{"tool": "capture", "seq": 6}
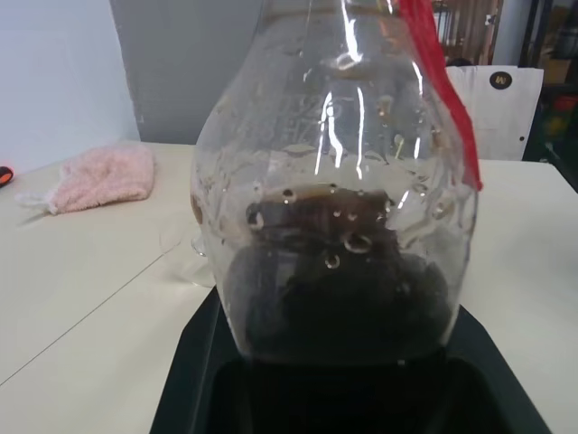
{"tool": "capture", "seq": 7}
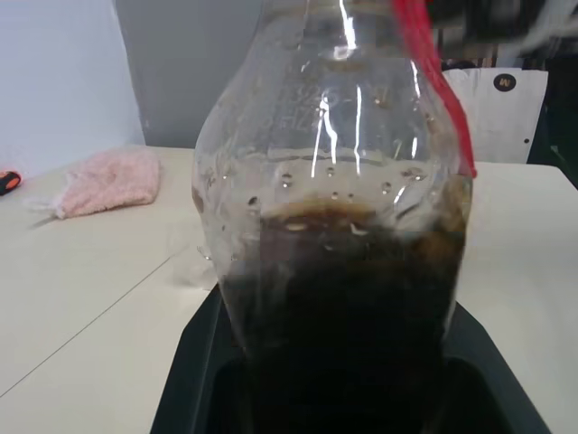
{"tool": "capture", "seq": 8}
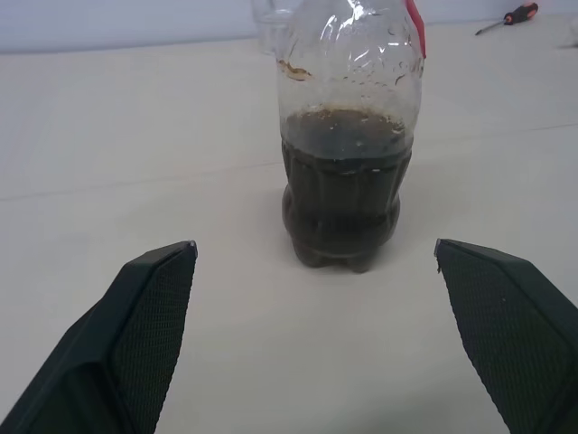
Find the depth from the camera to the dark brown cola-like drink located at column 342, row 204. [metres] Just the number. 0.171
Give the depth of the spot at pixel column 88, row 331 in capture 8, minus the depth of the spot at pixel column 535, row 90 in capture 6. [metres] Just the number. -0.836
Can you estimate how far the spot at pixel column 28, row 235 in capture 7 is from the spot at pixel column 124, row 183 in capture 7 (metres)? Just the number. 0.124
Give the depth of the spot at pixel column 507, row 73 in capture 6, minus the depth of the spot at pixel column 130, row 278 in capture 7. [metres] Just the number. 0.590
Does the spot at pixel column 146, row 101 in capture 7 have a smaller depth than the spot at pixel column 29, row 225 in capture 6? Nope
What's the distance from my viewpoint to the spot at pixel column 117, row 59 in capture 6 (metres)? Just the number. 0.745
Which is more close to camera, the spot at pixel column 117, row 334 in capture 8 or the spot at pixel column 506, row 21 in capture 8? spot at pixel column 117, row 334 in capture 8
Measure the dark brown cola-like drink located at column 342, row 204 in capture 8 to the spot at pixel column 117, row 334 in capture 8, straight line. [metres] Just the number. 0.126
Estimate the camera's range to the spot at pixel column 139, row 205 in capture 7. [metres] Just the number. 0.456
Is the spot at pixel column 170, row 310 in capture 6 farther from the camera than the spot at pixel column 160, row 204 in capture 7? Nope
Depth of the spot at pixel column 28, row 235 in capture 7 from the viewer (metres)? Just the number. 0.400
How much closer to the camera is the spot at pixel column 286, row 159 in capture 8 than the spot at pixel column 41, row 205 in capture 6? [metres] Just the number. 0.260
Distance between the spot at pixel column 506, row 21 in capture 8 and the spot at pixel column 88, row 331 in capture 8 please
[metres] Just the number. 0.746
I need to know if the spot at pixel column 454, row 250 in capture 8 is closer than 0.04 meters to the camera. Nope
